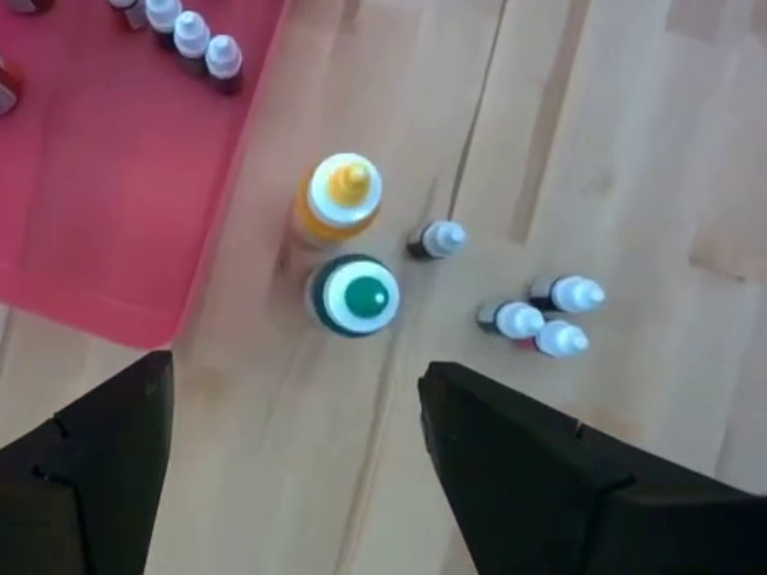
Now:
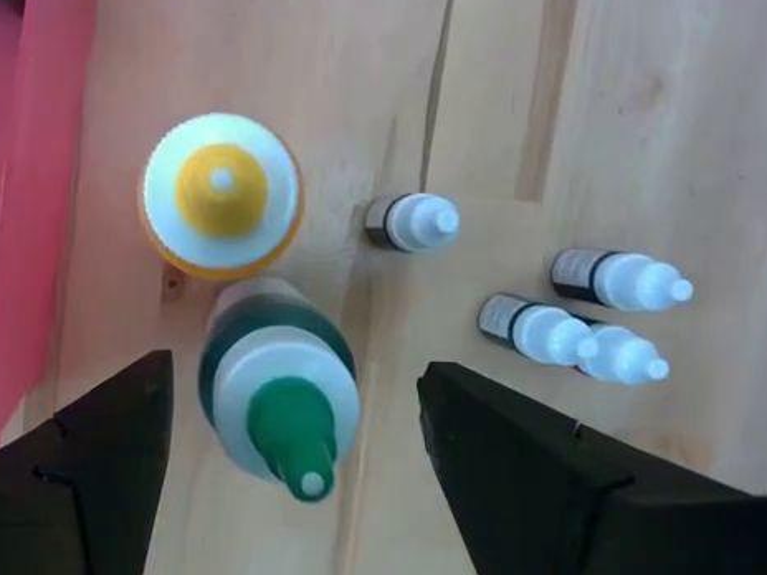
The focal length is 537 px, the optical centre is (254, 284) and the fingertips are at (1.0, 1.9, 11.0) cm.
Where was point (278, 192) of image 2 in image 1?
[375, 188]
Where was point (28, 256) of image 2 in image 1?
[216, 224]
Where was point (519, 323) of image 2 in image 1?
[501, 311]
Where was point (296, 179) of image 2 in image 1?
[382, 188]
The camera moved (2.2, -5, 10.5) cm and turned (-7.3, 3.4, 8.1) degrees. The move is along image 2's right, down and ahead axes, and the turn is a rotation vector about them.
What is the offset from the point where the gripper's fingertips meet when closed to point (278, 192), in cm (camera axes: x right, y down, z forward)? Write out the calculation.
In image 1: (375, 188)
Lens distortion: small
Corrected for the turn = (375, 188) rotated by (7.3, -3.4, -8.1) degrees = (326, 103)
Parallax in y = 103 − 192 = -89 px
Pixels from centre = 103 − 284 = -181 px
Depth = (focal length × move down − pixels from centre × move ahead) ÷ parallax = (537 × (-5) − (-181) × 10.5) ÷ (-89) = (-2685 − (-1900.5)) ÷ (-89) = -784.5 ÷ (-89) = 8.8 cm
Right of the camera = (x − centre x) × depth ÷ focal length = (278 − 254) × 8.8 ÷ 537 = 0.4 cm
Down from the camera = (y − centre y) × depth ÷ focal length = (192 − 284) × 8.8 ÷ 537 = -1.5 cm
Offset = (right, down, depth) − fingertips = (0.4, -1.5, 8.8) − (1.0, 1.9, 11.0) = (-0.6, -3.4, -2.2) cm
Is that point where the fingertips would close? no
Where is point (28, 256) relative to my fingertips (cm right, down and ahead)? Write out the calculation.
In image 1: (216, 224)
Lens distortion: small
Corrected for the turn = (216, 224) rotated by (7.3, -3.4, -8.1) degrees = (169, 161)
Parallax in x = 169 − 28 = 141 px
Pixels from centre = 169 − 254 = -85 px
Depth = (focal length × move right − pixels from centre × move ahead) ÷ parallax = (537 × 2.2 − (-85) × 10.5) ÷ 141 = (1181.4 − (-892.5)) ÷ 141 = 2073.9 ÷ 141 = 14.7 cm
Right of the camera = (x − centre x) × depth ÷ focal length = (28 − 254) × 14.7 ÷ 537 = -6.2 cm
Down from the camera = (y − centre y) × depth ÷ focal length = (256 − 284) × 14.7 ÷ 537 = -0.8 cm
Offset = (right, down, depth) − fingertips = (-6.2, -0.8, 14.7) − (1.0, 1.9, 11.0) = (-7.2, -2.7, 3.7) cm
Is that point where the fingertips would close? no
